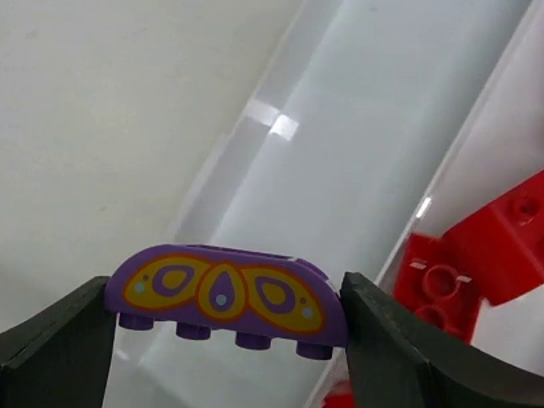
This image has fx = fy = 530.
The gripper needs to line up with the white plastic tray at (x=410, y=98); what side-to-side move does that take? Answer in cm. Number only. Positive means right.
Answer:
+7.7
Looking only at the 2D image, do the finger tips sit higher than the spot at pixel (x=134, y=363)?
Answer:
yes
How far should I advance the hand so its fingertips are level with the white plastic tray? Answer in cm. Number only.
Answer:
10.8
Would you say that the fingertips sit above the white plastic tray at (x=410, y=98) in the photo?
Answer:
no
